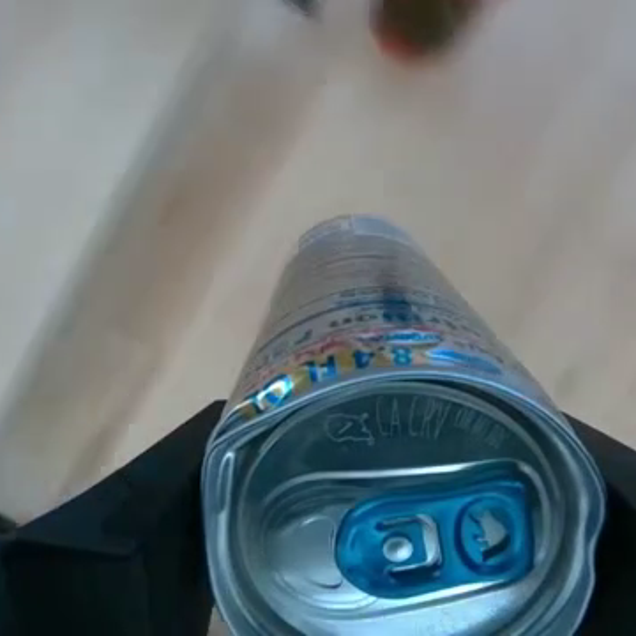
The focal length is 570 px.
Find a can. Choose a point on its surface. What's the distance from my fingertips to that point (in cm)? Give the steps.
Where the fingertips would meet: at (356, 423), depth ≈ 11.0 cm
Can: at (391, 461), depth ≈ 7.0 cm
Forward = object depth - fingertip depth = 7.0 - 11.0 = -4.0 cm
Right of the fingertips ≈ 0.1 cm
Down from the fingertips ≈ -0.2 cm
Distance = sqrt(forward^2 + right^2 + down^2) = sqrt((-4.0)^2 + 0.1^2 + (-0.2)^2) = 4.0 cm
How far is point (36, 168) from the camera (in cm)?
36.6
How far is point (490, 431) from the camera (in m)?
0.070
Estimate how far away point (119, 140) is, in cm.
36.6
